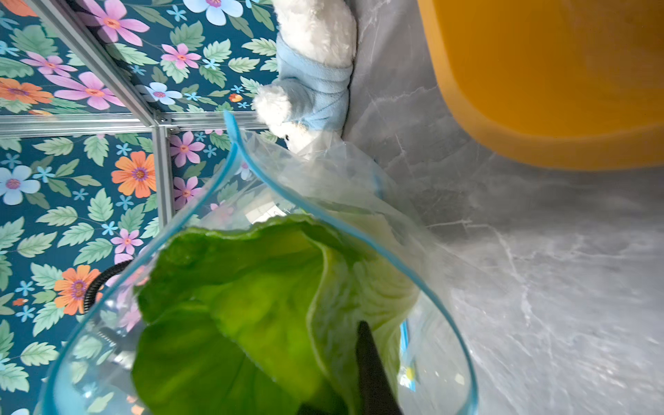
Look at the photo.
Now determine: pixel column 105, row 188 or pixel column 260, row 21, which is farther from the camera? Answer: pixel column 105, row 188
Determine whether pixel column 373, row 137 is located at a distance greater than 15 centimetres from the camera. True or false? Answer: True
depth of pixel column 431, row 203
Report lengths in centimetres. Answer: 21.3
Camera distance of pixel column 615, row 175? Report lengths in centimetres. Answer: 10.1
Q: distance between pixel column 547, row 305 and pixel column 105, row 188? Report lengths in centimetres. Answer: 87.9
